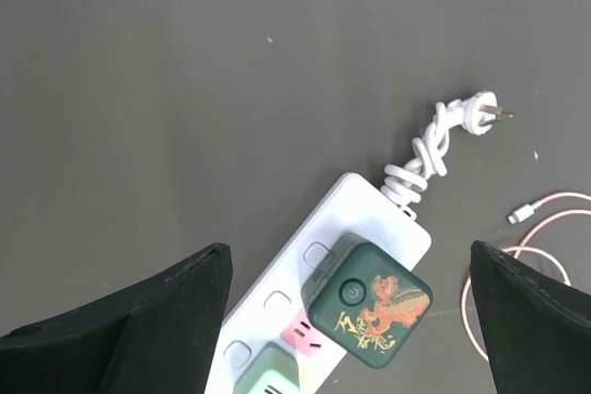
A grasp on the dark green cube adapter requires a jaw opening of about 7 cm.
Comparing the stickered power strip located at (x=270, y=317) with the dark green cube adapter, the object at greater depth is the stickered power strip.
